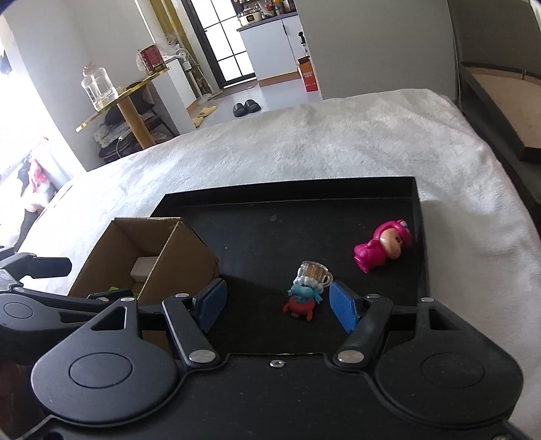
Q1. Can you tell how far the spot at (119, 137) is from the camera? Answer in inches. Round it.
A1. Looks like 50 inches.

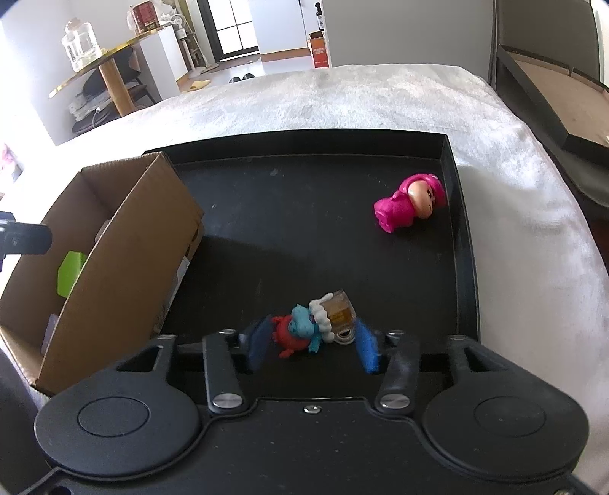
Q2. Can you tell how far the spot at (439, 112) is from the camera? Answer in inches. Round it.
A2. Looks like 13 inches.

